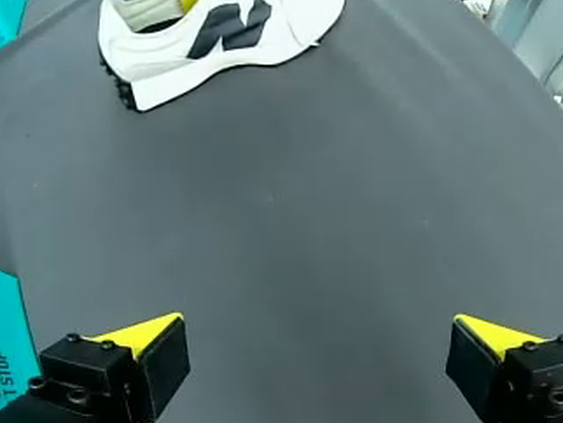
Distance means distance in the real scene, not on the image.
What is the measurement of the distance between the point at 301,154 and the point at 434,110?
0.505ft

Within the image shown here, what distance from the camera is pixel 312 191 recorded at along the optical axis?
0.330 metres

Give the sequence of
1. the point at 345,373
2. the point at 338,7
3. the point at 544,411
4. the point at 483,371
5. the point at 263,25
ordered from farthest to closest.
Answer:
the point at 338,7 > the point at 263,25 > the point at 345,373 > the point at 483,371 > the point at 544,411

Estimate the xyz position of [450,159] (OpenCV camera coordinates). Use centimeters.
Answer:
(16.7, -5.0, 33.7)

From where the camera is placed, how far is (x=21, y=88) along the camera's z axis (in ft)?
1.298

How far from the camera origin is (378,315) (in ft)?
0.943

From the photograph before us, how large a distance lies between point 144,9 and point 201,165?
0.180m

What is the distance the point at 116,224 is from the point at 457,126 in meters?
0.356

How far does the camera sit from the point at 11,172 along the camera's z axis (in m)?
0.347

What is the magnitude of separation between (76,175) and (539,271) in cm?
47.4

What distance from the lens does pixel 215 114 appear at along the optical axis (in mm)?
364

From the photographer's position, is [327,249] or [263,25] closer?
[327,249]

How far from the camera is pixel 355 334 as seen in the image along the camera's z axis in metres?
0.283

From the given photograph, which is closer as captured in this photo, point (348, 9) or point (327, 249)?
point (327, 249)

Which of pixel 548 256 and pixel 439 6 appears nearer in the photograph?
pixel 548 256

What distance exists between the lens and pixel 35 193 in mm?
336

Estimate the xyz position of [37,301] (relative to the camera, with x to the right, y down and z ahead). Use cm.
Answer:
(-23.8, 9.1, 29.4)

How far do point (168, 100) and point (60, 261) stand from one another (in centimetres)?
20.0

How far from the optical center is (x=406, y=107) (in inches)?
14.21

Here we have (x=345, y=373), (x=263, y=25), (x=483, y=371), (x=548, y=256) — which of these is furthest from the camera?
(x=263, y=25)

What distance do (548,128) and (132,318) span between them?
1.598ft

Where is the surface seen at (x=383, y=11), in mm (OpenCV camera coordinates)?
(131, -263, 421)

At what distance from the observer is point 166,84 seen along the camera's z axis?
0.357m
